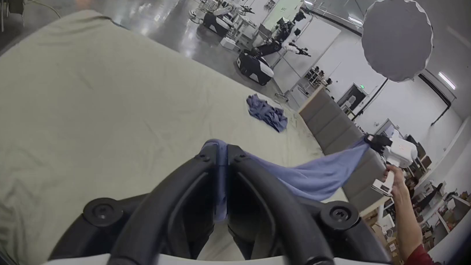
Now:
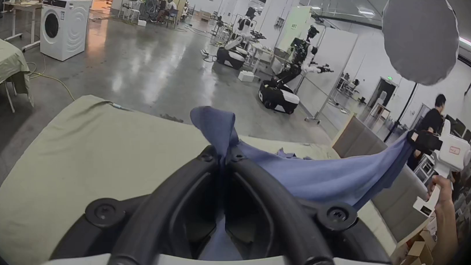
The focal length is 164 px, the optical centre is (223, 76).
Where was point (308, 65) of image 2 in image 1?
[288, 43]
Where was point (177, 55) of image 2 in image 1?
[165, 10]
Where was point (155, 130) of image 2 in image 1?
[149, 48]
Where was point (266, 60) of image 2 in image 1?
[248, 37]
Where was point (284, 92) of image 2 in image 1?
[261, 63]
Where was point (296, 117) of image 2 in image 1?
[267, 90]
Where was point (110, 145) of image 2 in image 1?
[108, 48]
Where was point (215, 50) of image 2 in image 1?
[203, 14]
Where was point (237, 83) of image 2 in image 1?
[218, 47]
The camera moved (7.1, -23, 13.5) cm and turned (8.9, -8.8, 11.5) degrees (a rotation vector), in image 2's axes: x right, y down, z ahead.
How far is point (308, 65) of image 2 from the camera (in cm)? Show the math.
Same point in image 1: (288, 43)
Lens distortion: too large to triangulate
Estimated depth: about 237.3 cm
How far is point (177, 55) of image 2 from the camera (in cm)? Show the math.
Same point in image 1: (165, 10)
Lens distortion: too large to triangulate
Estimated depth: about 352.3 cm
